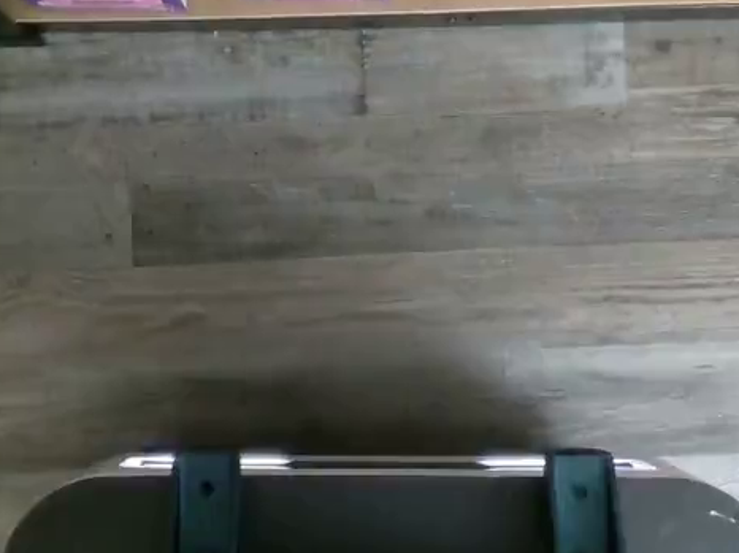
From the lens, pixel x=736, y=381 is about 37.9 inches away.
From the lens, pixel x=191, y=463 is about 23.5 inches away.
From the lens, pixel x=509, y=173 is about 37.9 inches away.
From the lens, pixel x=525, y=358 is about 37.6 inches away.
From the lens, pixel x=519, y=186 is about 37.9 inches away.
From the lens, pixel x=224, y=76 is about 37.7 inches away.
